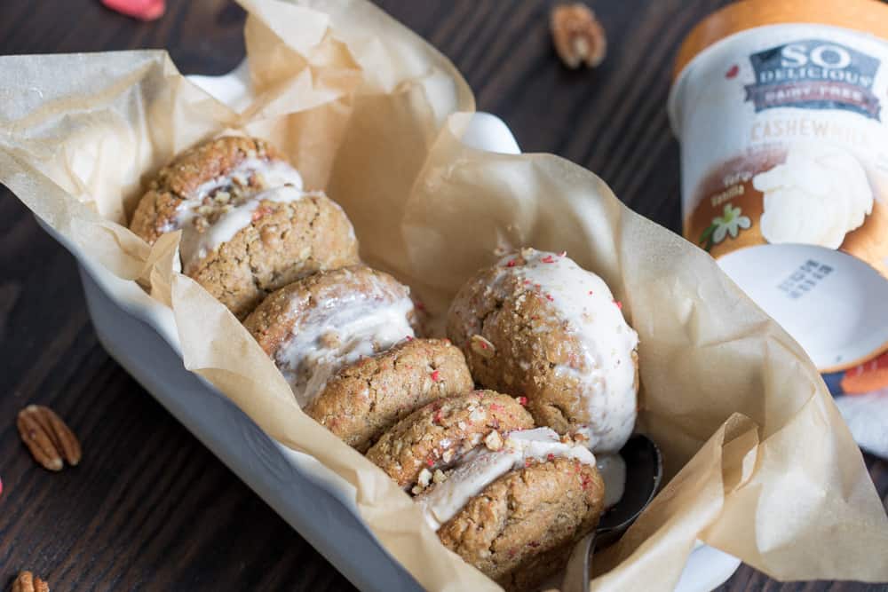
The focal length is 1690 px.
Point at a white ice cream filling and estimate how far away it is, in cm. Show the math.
Location: (594, 341)
Edges: (553, 254), (626, 438)
Apparent size = sqrt((626 - 553)**2 + (438 - 254)**2) = 198 px
Real size ~ 6.3 cm
Depth = focal length * real size / apparent size = 1690 * 6.3 / 198 = 53.8 cm
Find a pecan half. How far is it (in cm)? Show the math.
Location: (48, 438)
Edges: (22, 409), (73, 465)
Apparent size = sqrt((73 - 22)**2 + (465 - 409)**2) = 76 px
Real size ~ 2.6 cm
Depth = focal length * real size / apparent size = 1690 * 2.6 / 76 = 57.8 cm
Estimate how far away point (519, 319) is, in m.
0.54
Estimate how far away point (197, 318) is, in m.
0.51
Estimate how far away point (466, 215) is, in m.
0.59
